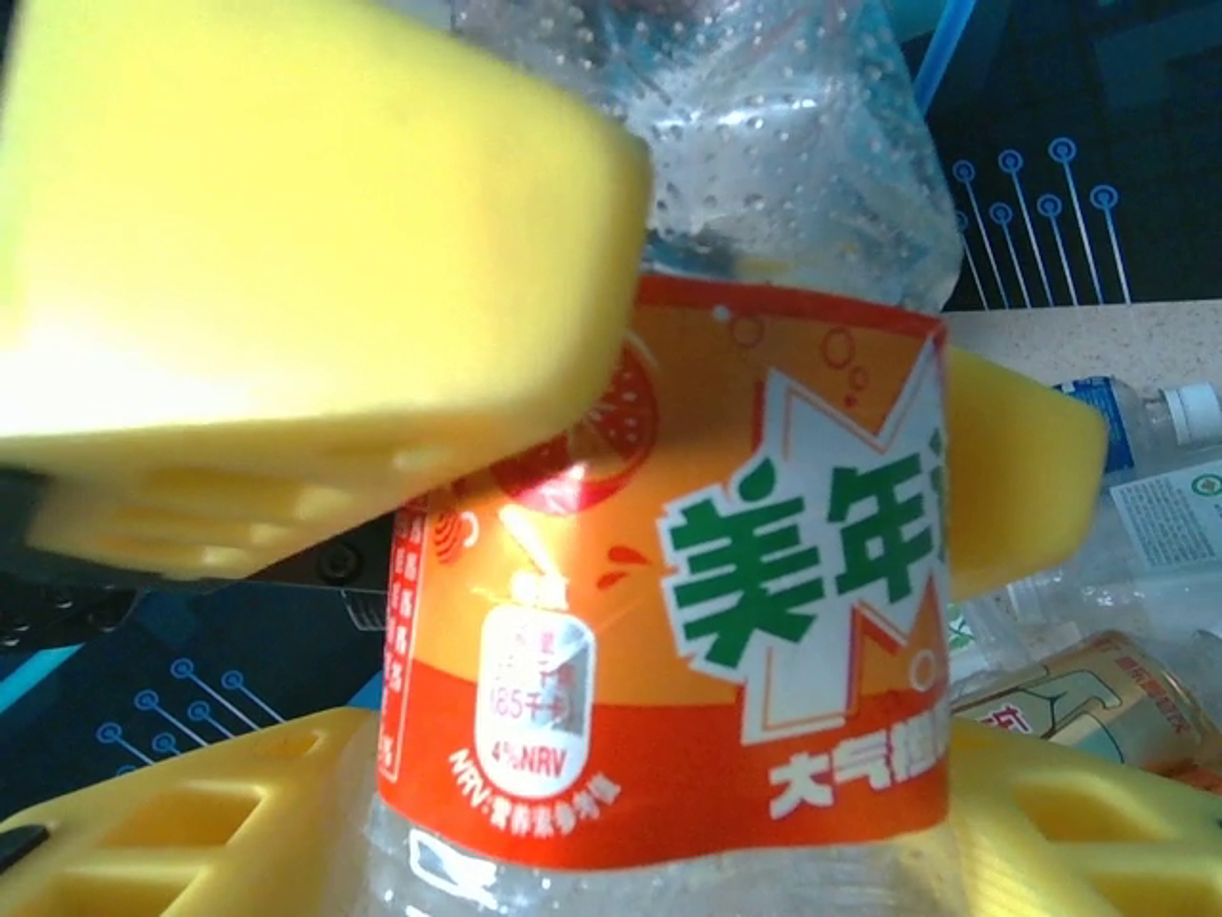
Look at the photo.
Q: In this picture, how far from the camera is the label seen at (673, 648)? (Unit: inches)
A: 2.1 inches
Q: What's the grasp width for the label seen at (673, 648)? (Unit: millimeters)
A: 46 millimeters
